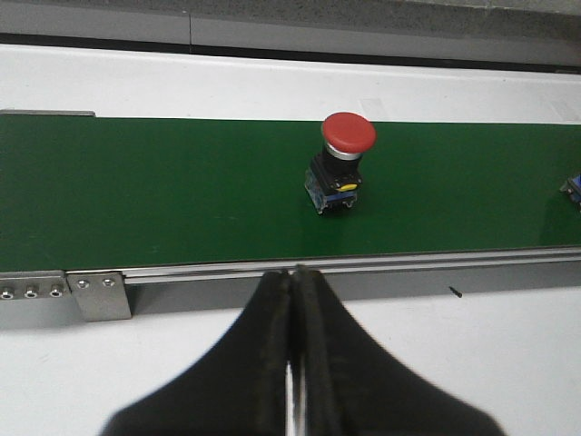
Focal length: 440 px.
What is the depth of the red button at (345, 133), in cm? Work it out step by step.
Actual size: about 3.7 cm
Edges: (322, 133), (376, 133)
Apparent size = 376 - 322 = 54 px
Depth = focal length * actual size / apparent size = 440 * 3.7 / 54 = 30.1 cm
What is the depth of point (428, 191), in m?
0.382
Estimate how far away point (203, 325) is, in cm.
34.8
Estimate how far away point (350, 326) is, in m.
0.086
